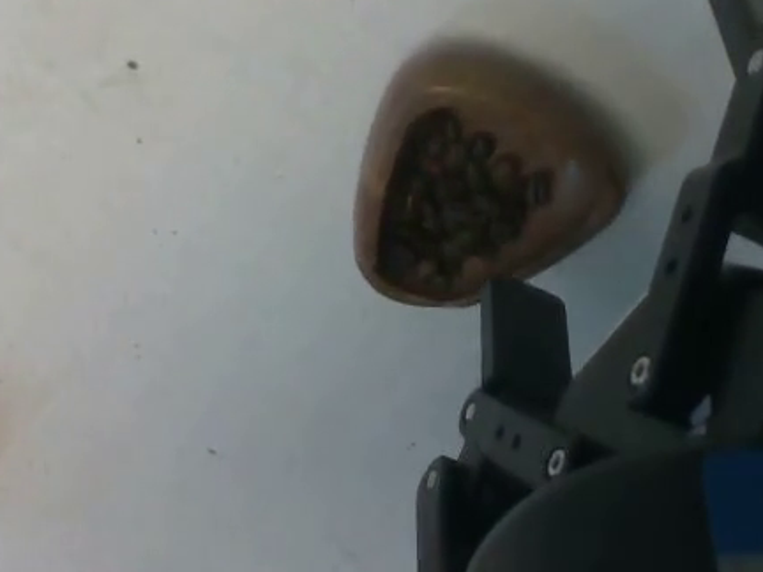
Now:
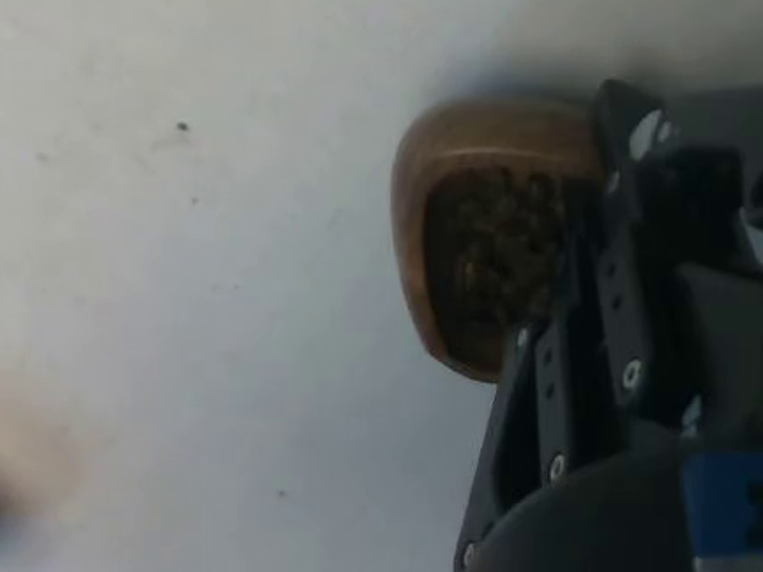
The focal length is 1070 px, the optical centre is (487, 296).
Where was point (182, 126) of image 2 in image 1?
[132, 64]
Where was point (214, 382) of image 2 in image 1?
[151, 334]
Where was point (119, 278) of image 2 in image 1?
[60, 222]
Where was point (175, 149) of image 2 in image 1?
[123, 87]
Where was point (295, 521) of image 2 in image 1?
[226, 483]
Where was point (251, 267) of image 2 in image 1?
[194, 213]
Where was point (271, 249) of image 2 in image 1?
[214, 194]
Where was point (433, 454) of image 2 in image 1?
[366, 411]
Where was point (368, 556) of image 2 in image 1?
[297, 521]
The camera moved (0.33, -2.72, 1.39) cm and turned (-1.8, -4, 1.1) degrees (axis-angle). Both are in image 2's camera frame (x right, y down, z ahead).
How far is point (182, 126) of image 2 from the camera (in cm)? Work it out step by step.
In image 1: (132, 64)
Lens distortion: small
With the camera's turn undone = (132, 64) rotated by (1.8, 4, -1.1) degrees = (206, 40)
Parallax in y = 40 - 126 = -86 px
Pixels from centre = 40 - 296 = -256 px
Depth = (focal length * move down - pixels from centre * move ahead) / parallax = (1070 * (-2.72) - (-256) * 1.39) / (-86) = (-2910.4 - (-355.84)) / (-86) = -2554.56 / (-86) = 29.7 cm
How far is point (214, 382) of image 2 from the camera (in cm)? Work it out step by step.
In image 1: (151, 334)
Lens distortion: small
With the camera's turn undone = (151, 334) rotated by (1.8, 4, -1.1) degrees = (232, 306)
Parallax in y = 306 - 382 = -76 px
Pixels from centre = 306 - 296 = 10 px
Depth = (focal length * move down - pixels from centre * move ahead) / parallax = (1070 * (-2.72) - 10 * 1.39) / (-76) = (-2910.4 - 13.9) / (-76) = -2924.3 / (-76) = 38.5 cm
